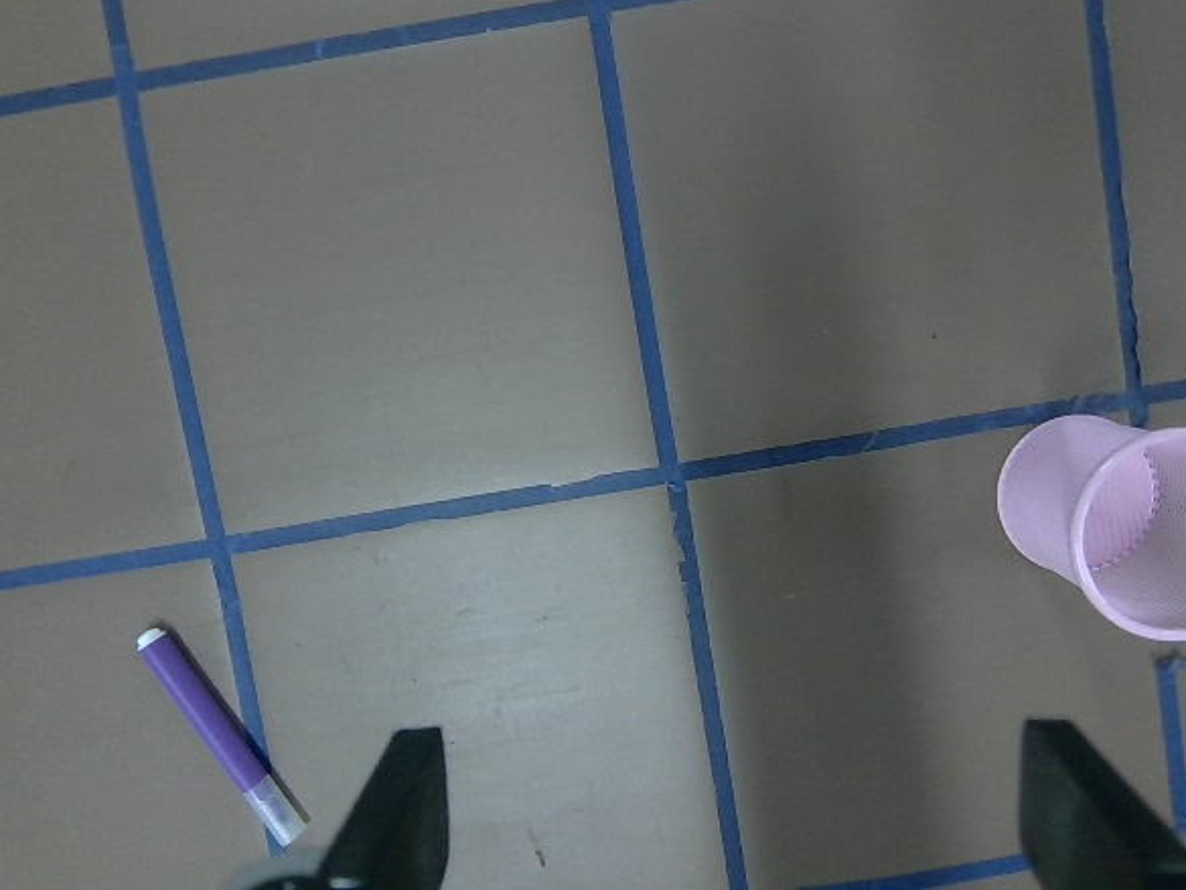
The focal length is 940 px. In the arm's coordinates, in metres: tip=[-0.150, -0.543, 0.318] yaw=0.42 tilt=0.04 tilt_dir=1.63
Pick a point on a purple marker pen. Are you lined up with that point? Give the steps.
Purple marker pen: at (155, 645)
Where the gripper would land: (674, 471)
Error right in the picture ≈ -0.271 m
Error up in the picture ≈ -0.084 m
Picture right, in the arm's axes = (cos(yaw), sin(yaw)) = (cos(0.42), sin(0.42)) = (0.913, 0.408)
Picture up, in the arm's axes = (-sin(yaw), cos(yaw)) = (-0.408, 0.913)
Move = error right * picture right + error up * picture up = -0.271 * (0.913, 0.408) + (-0.084) * (-0.408, 0.913) = (-0.213, -0.187) m
New position = tip + move = (-0.150, -0.543) + (-0.213, -0.187) = (-0.363, -0.730) m
Length of the move = sqrt((-0.213)^2 + (-0.187)^2) = 0.283 m
Lined up (within 0.02 m)? 0.283 >= 0.02, so no
